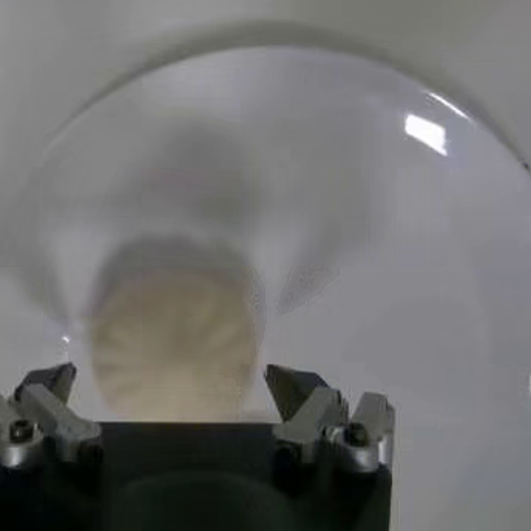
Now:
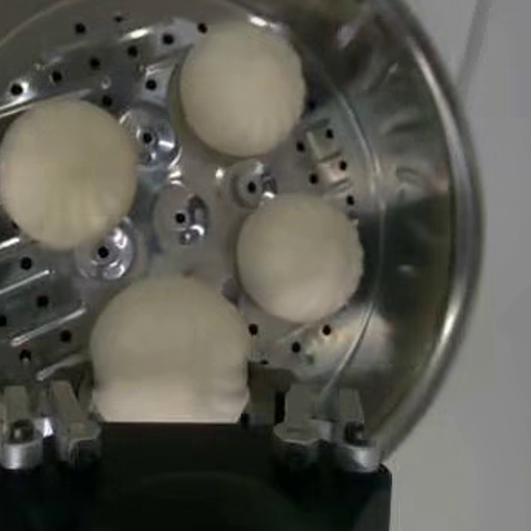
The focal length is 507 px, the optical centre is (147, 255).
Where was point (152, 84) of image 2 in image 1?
out of view
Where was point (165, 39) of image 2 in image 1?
out of view
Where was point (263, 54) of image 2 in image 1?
out of view
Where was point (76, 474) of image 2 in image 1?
on the gripper
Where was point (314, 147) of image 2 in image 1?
out of view
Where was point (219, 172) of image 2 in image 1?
out of view
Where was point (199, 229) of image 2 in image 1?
out of view
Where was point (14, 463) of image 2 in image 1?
on the gripper
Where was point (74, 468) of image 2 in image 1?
on the gripper
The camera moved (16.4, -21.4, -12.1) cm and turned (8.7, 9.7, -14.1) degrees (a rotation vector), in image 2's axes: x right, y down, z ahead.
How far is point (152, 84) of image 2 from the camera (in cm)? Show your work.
Same point in image 1: out of view, so can't triangulate
Estimated depth ≈ 30.4 cm
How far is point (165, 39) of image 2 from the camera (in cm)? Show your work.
Same point in image 1: out of view, so can't triangulate
Estimated depth ≈ 30.8 cm
